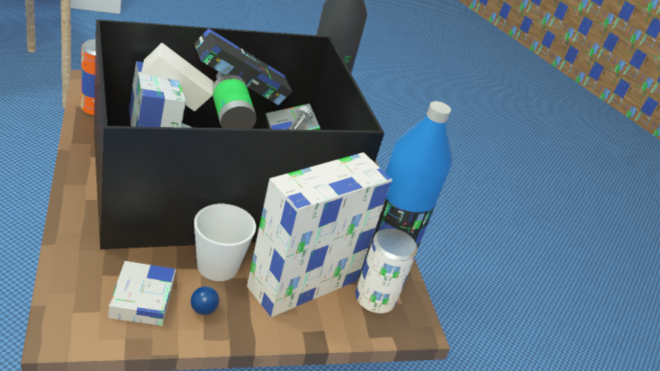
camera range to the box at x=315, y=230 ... 93.5 cm
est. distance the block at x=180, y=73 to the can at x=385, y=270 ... 45.6 cm
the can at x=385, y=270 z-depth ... 99.6 cm
